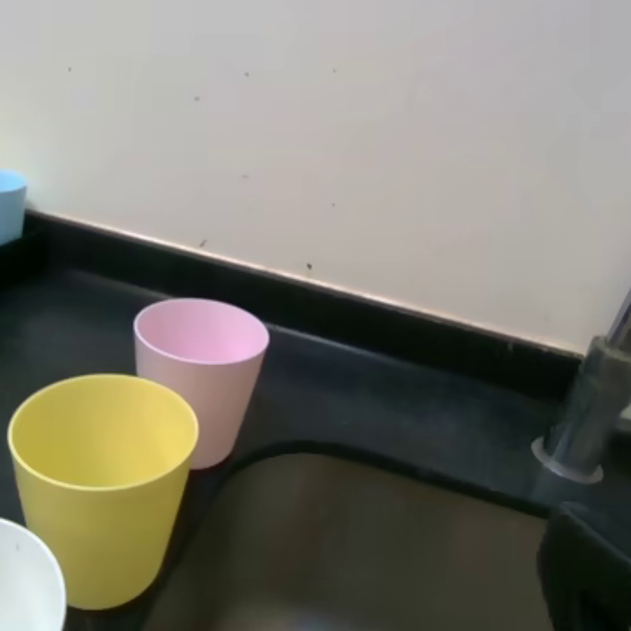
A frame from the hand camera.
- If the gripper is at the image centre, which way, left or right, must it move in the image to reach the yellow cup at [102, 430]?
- left
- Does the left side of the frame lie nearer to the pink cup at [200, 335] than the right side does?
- yes
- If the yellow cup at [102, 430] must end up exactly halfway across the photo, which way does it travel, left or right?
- right
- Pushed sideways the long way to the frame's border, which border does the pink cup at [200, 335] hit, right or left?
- right
